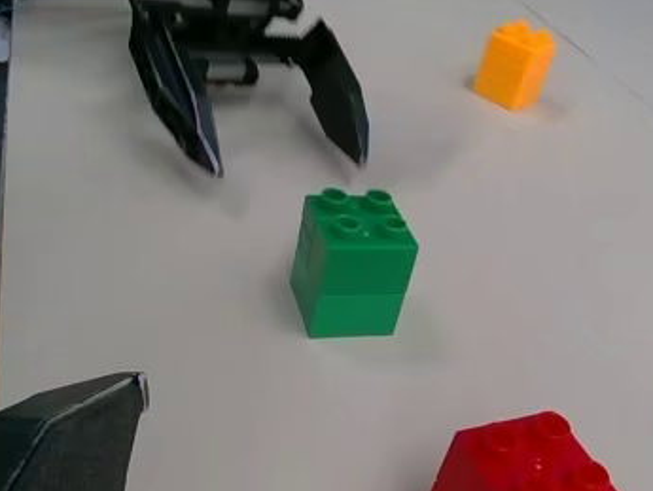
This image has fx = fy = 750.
the orange cube range from camera (cm) = 41.7
the orange cube grip opening (cm) = 4.0
